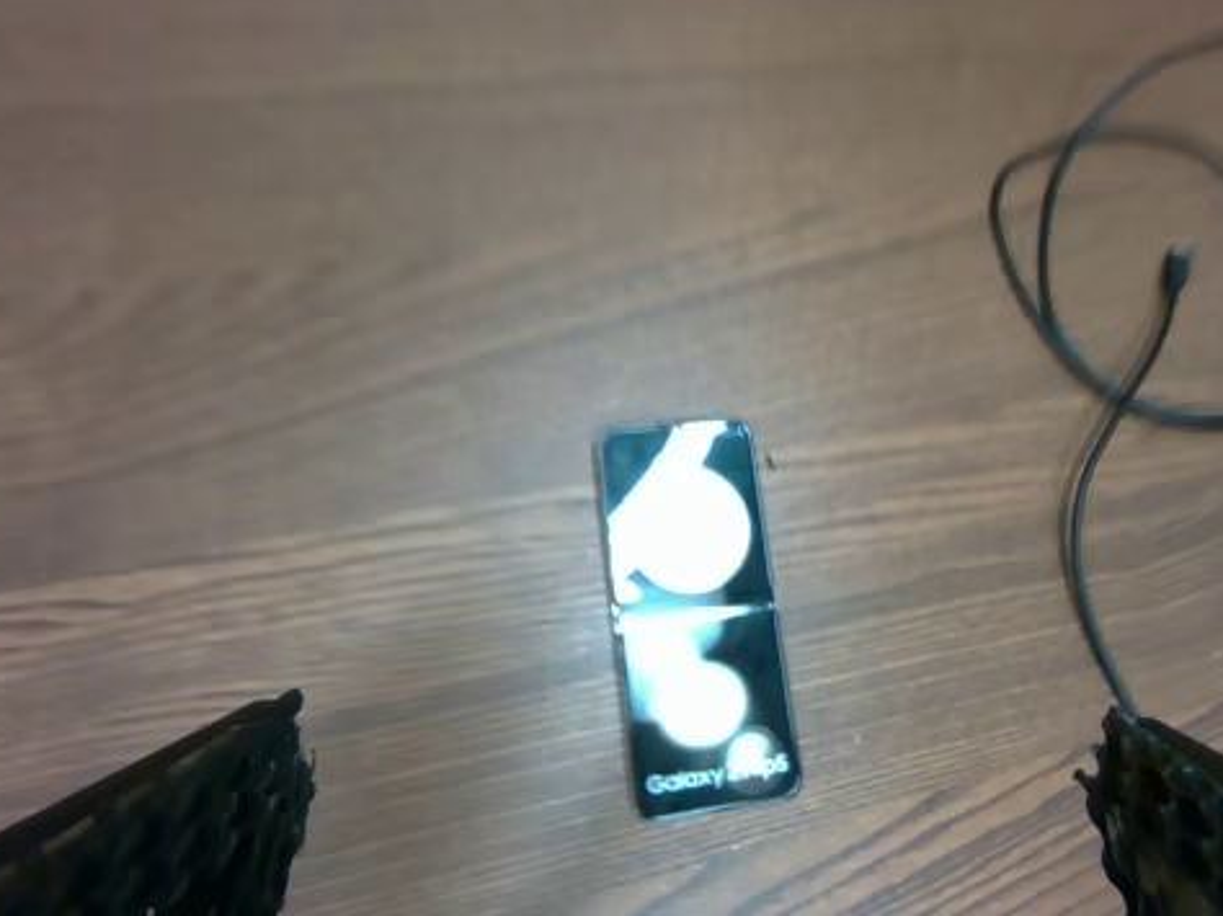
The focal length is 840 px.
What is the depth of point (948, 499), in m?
0.405
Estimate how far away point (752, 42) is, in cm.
45.1
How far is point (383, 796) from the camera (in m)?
0.323
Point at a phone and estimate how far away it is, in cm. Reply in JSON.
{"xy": [687, 556], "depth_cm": 36.8}
